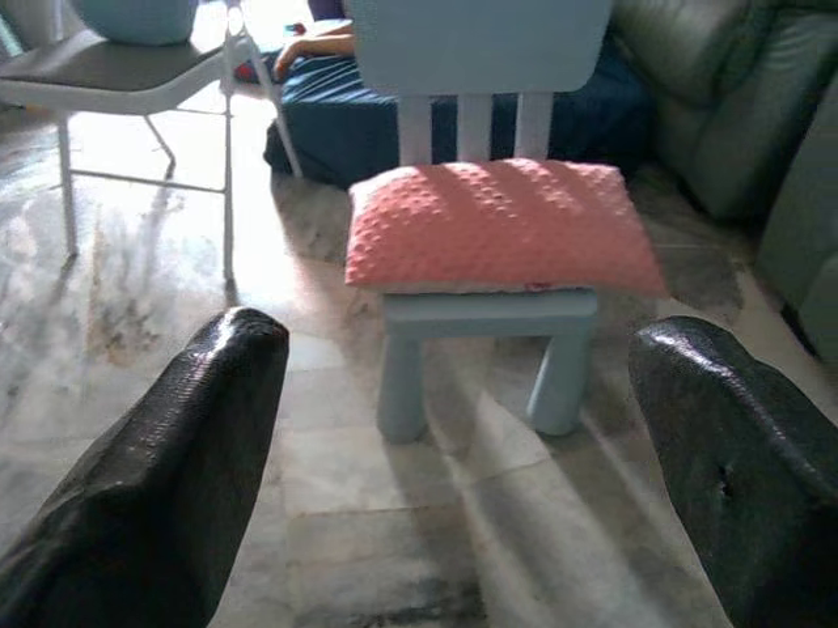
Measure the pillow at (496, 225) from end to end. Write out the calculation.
True span ≈ 38.5 cm
Opposite edges: (352, 224), (642, 228)
Span in the image = √((642 - 352)² + (228 - 224)²) = 290 px
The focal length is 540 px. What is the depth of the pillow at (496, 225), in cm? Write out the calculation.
Distance from the camera = focal length · true span / span in the image = 540 · 38.5 / 290 = 71.7 cm
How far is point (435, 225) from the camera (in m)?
0.675
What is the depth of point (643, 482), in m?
0.815
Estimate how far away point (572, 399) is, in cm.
81.7
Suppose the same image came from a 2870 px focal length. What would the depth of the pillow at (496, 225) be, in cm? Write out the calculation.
Distance from the camera = focal length · true span / span in the image = 2870 · 38.5 / 290 = 381.0 cm
